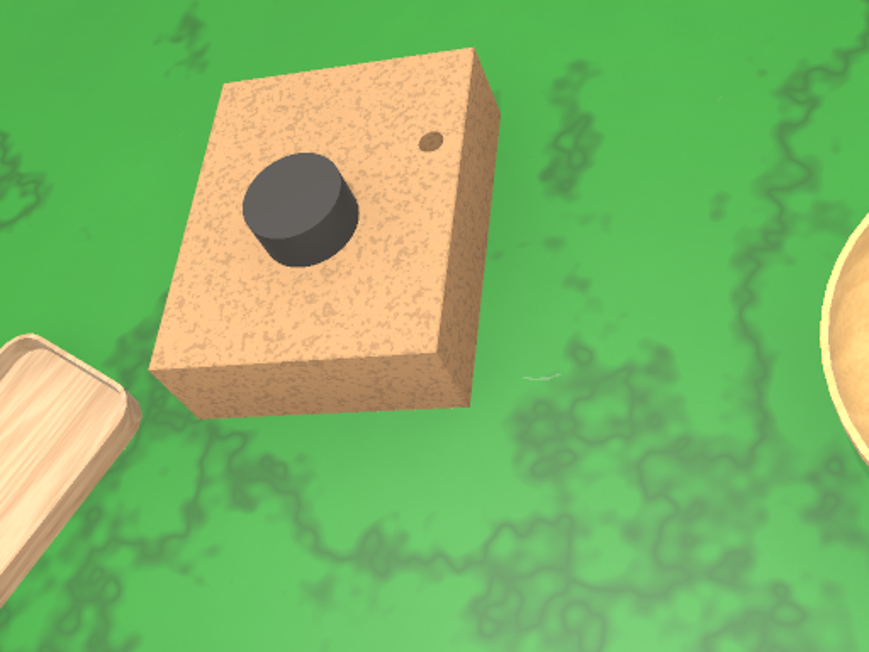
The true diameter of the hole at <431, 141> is 8 mm.
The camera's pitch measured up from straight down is 36°.
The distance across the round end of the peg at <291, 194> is 33 mm.
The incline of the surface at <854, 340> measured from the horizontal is 51°.
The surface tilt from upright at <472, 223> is 0°.
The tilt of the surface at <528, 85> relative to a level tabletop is 0°.
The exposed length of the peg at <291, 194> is 16 mm.
